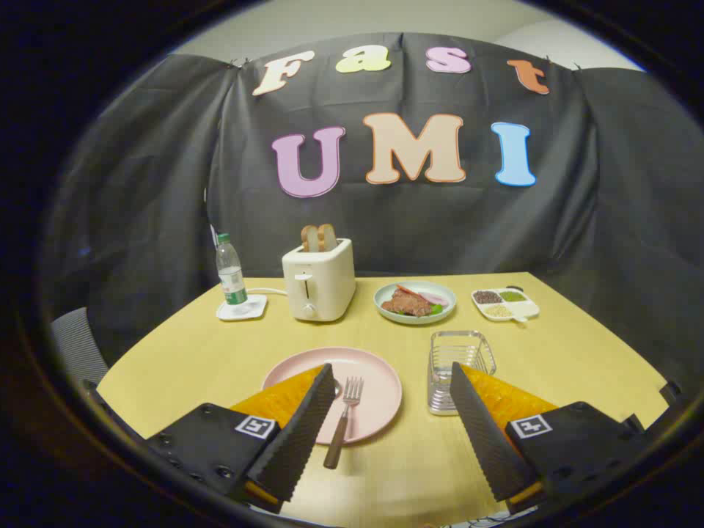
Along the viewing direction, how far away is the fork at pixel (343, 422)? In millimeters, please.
It's 251 millimeters away.

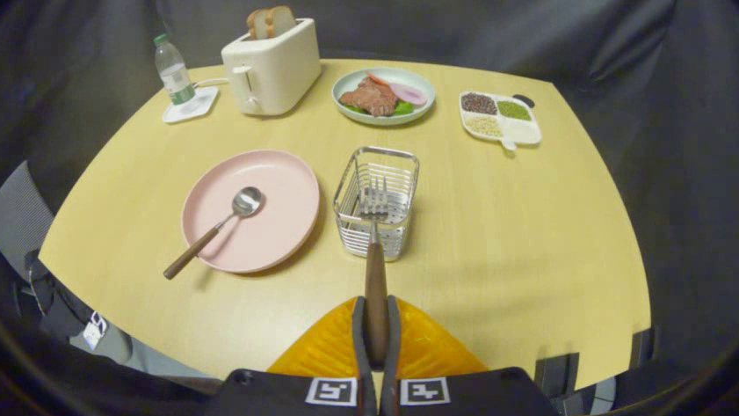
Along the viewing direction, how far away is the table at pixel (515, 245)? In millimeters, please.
It's 351 millimeters away.

